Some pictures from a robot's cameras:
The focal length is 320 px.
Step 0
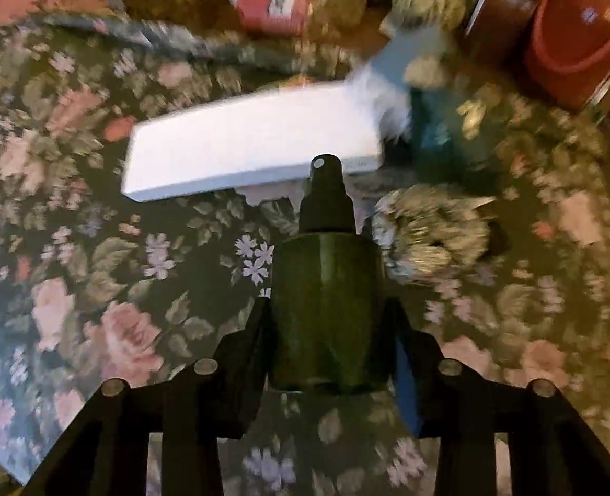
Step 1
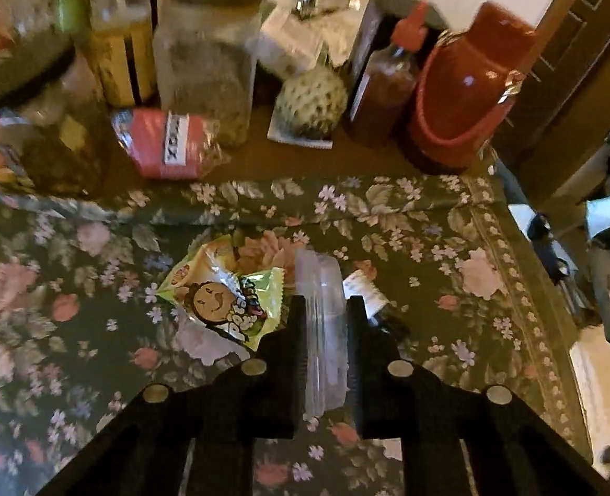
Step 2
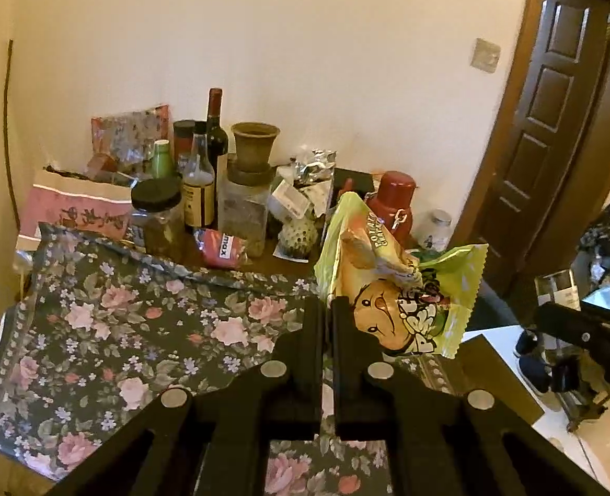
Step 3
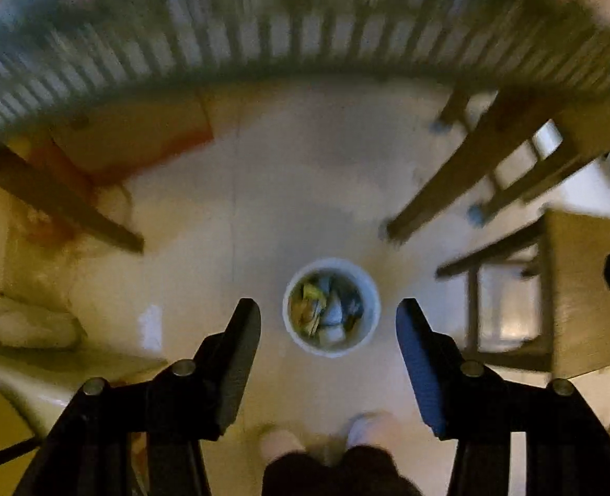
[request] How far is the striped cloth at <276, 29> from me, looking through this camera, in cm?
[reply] 14.7
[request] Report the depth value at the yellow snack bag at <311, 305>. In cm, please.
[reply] 62.7
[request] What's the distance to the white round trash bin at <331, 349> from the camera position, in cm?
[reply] 56.6
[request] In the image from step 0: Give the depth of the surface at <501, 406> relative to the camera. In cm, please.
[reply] 6.2
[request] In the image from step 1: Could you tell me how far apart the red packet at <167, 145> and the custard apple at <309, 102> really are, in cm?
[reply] 13.7
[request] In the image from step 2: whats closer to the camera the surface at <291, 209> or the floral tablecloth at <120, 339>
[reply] floral tablecloth at <120, 339>
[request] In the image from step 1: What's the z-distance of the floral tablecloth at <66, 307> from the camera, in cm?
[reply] 20.6
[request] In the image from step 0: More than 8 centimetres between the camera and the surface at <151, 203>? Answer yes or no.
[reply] Yes
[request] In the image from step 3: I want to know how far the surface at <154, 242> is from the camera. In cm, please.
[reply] 74.3
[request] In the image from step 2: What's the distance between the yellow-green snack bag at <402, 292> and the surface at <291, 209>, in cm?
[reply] 54.1
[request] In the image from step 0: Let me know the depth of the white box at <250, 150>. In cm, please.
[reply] 15.5
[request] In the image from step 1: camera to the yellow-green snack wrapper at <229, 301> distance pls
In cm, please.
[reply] 23.0
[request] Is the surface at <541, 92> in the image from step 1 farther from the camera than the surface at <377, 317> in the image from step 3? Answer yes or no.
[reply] Yes
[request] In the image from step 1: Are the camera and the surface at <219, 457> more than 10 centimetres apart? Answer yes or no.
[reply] No
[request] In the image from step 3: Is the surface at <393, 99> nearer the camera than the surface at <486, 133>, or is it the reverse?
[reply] surface at <486, 133>
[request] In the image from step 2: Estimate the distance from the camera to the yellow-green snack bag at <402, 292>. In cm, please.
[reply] 13.7
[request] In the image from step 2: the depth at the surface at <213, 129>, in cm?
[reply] 59.3
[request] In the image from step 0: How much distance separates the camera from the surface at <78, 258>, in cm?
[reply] 17.0
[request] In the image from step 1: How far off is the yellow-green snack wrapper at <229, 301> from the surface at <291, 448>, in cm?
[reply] 11.6
